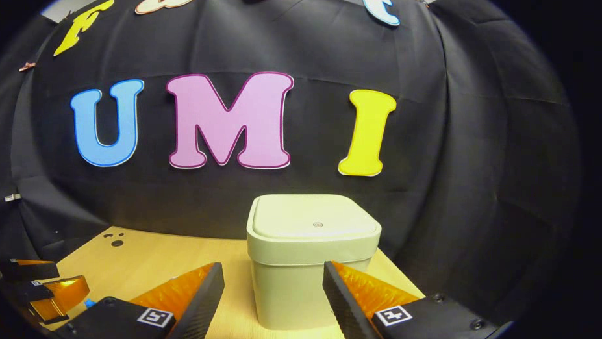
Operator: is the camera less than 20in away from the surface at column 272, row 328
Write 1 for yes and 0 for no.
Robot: 1
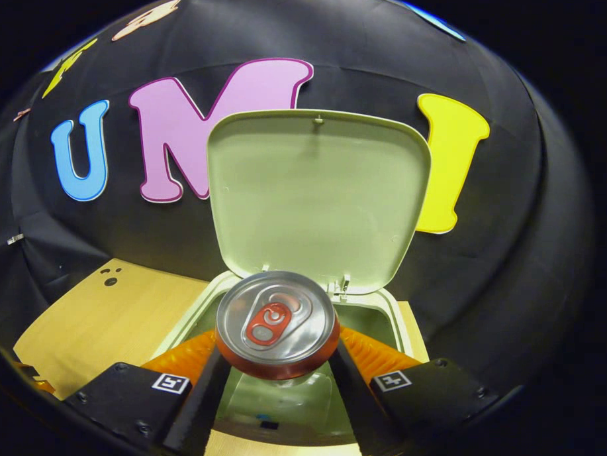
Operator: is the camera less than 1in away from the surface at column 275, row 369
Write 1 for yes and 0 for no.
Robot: 0
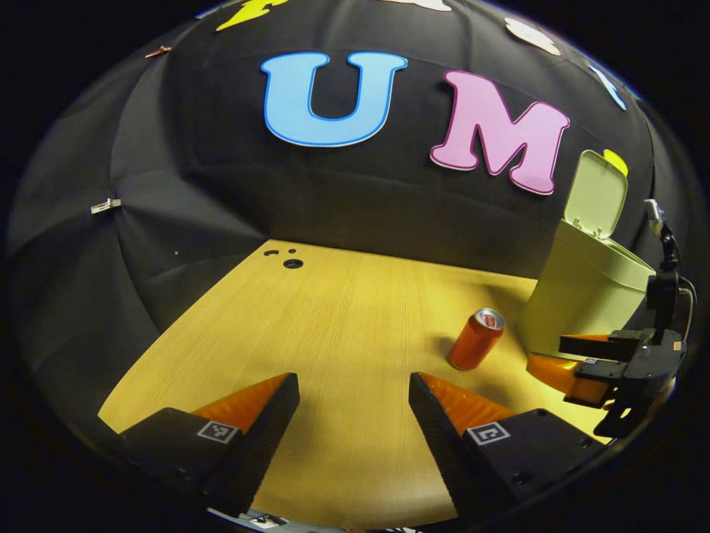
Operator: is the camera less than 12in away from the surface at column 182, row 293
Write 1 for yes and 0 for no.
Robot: 0
